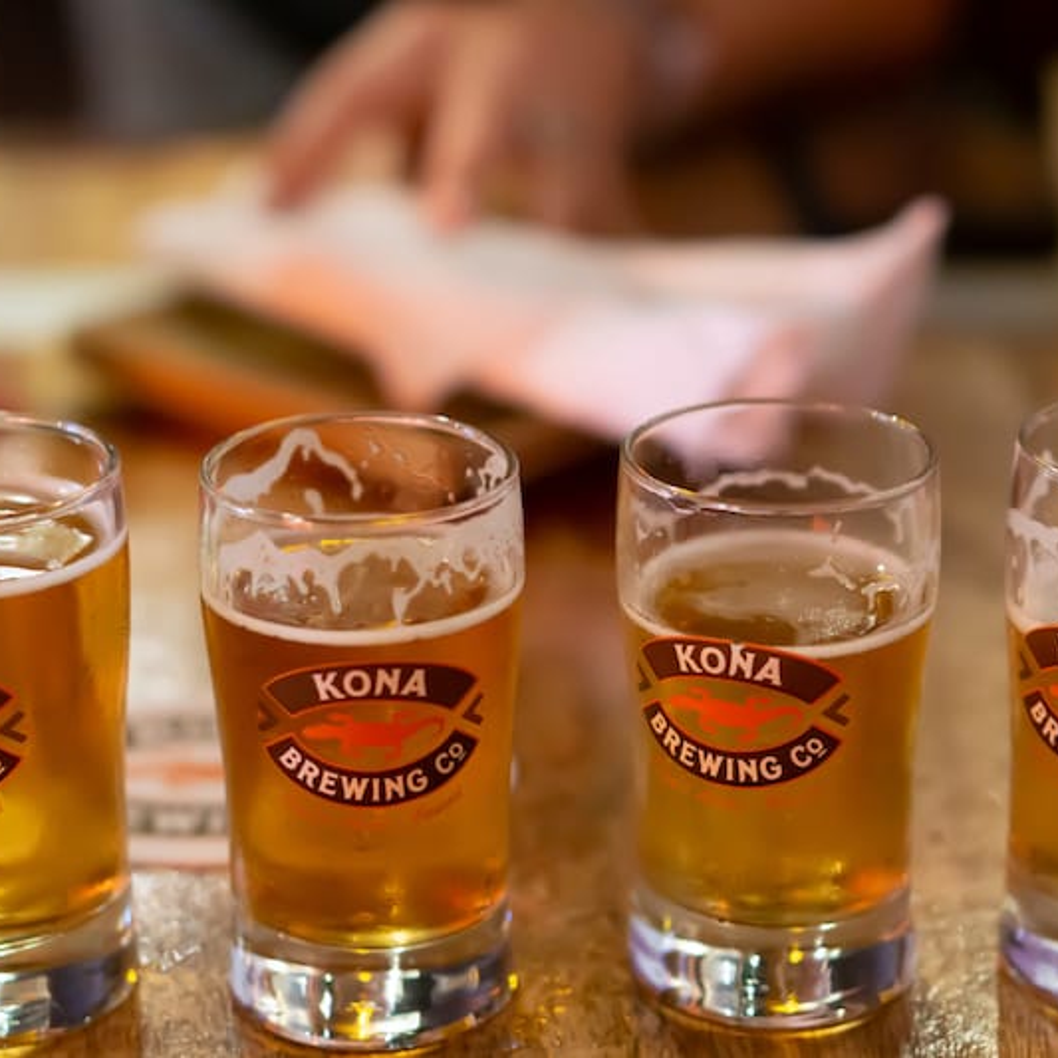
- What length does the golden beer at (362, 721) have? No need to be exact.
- 109 mm
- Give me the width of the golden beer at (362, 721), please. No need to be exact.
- 50 mm
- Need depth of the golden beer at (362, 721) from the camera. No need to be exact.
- 555 mm
